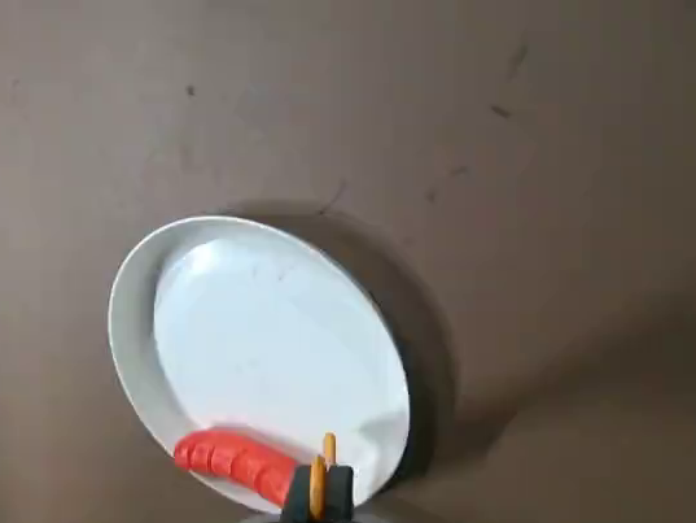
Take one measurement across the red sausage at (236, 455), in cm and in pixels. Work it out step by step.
Real size ≈ 2.5 cm
Endpoints: (228, 476), (245, 435)
Size in pixels = √((245 - 228)² + (476 - 435)²) = 44 px
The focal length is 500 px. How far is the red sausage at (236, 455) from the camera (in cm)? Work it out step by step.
Depth = focal length · real size / size in pixels = 500 · 2.5 / 44 = 28.4 cm
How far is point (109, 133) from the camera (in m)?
0.26
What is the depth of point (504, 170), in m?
0.20
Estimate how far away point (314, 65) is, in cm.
20.8
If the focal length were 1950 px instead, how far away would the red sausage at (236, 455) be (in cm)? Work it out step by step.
Depth = focal length · real size / size in pixels = 1950 · 2.5 / 44 = 110.8 cm
